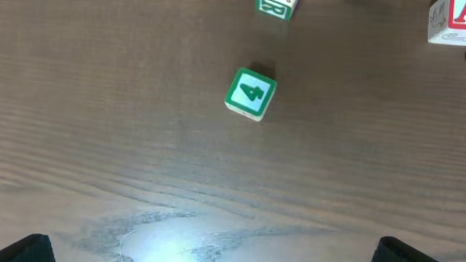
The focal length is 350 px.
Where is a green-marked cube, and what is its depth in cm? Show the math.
Location: (252, 88)
Opposite edges: (241, 114), (259, 73)
Span in pixels = sqrt((259 - 241)**2 + (114 - 73)**2) = 45 px
Physical span ~ 3.3 cm
Distance = focal length * physical span / span in pixels = 350 * 3.3 / 45 = 25.7 cm
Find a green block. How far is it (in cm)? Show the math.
Location: (268, 6)
Opposite edges: (256, 1), (290, 15)
Span in pixels = sqrt((290 - 256)**2 + (15 - 1)**2) = 37 px
Physical span ~ 2.9 cm
Distance = focal length * physical span / span in pixels = 350 * 2.9 / 37 = 27.4 cm
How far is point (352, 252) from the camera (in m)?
0.265
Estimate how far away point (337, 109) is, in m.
0.274
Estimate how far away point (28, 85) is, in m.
0.312
